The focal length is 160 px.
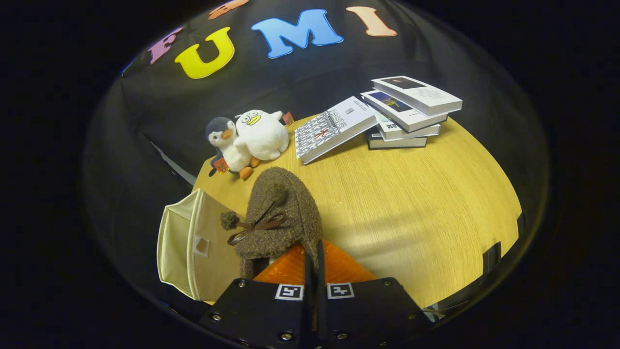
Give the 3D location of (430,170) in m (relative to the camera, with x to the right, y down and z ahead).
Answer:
(0.280, -0.028, 0.308)

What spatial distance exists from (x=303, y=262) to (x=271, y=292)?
0.149ft

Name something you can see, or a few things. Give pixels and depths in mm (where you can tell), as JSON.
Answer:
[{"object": "brown fuzzy shoe", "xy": [283, 213], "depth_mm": 144}, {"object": "penguin plush", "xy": [228, 145], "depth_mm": 443}, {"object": "storage box", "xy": [181, 244]}, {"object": "light wooden table", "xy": [411, 209], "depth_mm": 279}, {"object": "thin brown bow", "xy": [256, 226]}, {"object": "patterned book", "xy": [332, 126], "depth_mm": 419}]

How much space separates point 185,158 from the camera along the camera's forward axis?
798mm

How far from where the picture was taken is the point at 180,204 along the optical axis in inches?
11.26

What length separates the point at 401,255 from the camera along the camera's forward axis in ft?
0.760

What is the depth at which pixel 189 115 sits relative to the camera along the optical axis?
0.588m

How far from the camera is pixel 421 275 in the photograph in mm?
189

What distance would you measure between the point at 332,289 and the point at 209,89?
0.899m

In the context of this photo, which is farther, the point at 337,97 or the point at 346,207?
the point at 337,97

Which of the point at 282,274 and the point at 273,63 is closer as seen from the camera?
the point at 282,274

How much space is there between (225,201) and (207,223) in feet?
0.855

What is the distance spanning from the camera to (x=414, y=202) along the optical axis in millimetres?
284

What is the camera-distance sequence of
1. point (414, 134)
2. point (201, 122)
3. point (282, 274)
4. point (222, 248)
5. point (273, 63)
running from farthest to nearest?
point (201, 122)
point (273, 63)
point (414, 134)
point (222, 248)
point (282, 274)

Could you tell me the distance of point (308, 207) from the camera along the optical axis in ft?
0.495

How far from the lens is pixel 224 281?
0.203 meters

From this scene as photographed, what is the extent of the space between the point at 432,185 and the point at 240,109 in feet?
2.780

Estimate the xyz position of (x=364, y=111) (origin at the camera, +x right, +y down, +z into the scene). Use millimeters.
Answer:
(134, -209, 369)
